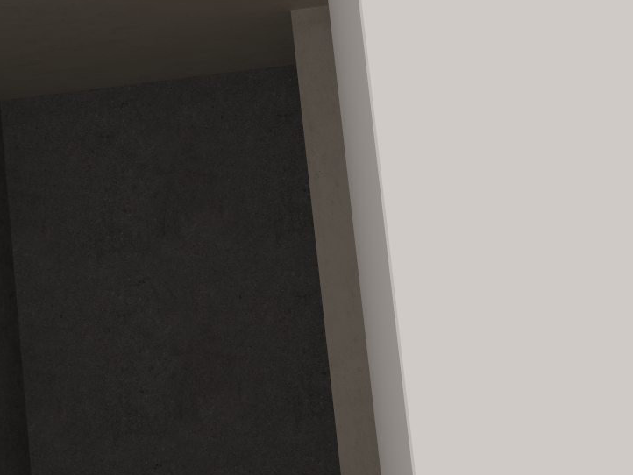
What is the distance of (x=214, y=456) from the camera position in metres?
4.16

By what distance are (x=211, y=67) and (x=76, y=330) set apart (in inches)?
63.7

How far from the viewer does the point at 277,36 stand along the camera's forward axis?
3837 mm

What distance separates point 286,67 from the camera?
431cm

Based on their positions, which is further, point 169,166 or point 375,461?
point 169,166

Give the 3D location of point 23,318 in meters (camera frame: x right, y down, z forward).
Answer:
(-1.62, 0.45, 4.24)

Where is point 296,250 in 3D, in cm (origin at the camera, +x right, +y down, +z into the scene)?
(-11, 7, 423)

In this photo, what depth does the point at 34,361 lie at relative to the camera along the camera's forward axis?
166 inches

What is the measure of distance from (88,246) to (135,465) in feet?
4.02

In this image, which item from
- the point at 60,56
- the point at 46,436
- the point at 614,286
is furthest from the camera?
the point at 46,436

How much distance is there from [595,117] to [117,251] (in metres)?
4.02

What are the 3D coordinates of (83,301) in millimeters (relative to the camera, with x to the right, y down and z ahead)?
(-1285, 351, 4245)

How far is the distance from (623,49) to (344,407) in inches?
120

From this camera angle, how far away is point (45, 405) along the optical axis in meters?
4.20

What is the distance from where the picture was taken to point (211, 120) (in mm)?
4304

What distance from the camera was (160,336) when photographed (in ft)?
13.8

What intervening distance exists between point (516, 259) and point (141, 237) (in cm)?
398

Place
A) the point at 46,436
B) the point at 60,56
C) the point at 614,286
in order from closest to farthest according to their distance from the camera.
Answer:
the point at 614,286 → the point at 60,56 → the point at 46,436

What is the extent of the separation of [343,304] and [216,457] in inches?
52.8

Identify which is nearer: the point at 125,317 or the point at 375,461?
the point at 375,461

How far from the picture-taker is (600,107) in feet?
1.45

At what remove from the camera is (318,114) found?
3477 millimetres

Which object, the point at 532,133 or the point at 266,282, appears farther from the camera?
the point at 266,282
